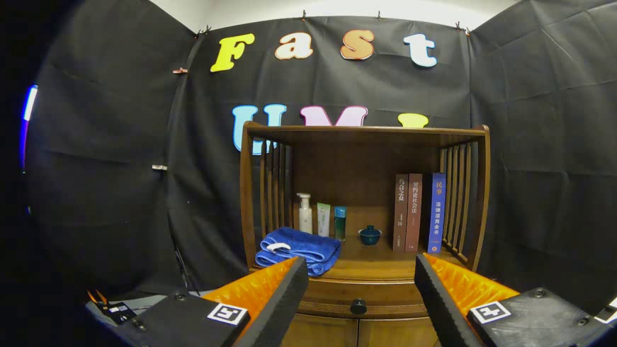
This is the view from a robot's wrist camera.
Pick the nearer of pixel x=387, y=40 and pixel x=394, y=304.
pixel x=394, y=304
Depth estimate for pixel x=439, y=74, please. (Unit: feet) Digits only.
4
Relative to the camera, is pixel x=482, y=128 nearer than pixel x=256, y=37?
yep
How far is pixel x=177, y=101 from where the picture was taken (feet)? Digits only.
4
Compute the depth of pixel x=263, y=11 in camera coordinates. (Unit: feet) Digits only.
5
